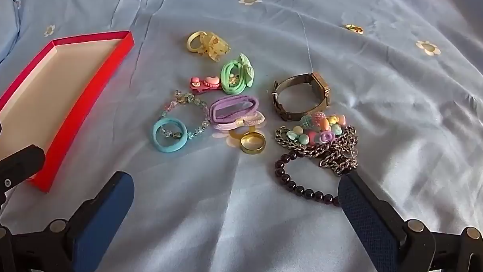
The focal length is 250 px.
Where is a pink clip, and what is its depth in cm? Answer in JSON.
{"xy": [210, 83], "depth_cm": 27.7}
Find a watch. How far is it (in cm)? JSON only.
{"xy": [321, 89], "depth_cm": 23.9}
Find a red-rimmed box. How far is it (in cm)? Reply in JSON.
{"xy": [43, 108], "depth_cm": 29.3}
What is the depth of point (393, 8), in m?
0.389
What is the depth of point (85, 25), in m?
0.531
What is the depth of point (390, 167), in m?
0.167
